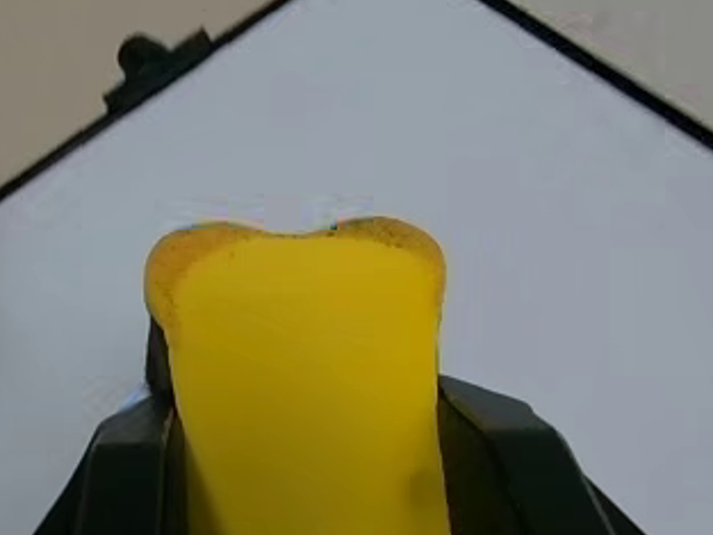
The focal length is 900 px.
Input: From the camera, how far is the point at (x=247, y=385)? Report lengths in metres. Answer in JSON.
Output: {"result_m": 0.092}
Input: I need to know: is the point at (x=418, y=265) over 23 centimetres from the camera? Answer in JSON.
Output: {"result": false}
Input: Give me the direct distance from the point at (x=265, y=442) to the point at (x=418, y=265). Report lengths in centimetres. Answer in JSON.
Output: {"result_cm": 2.7}
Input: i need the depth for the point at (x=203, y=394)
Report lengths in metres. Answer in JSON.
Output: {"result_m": 0.091}
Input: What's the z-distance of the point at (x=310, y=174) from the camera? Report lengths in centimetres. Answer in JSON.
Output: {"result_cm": 22.0}
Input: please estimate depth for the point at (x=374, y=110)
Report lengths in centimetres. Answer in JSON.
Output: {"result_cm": 22.9}
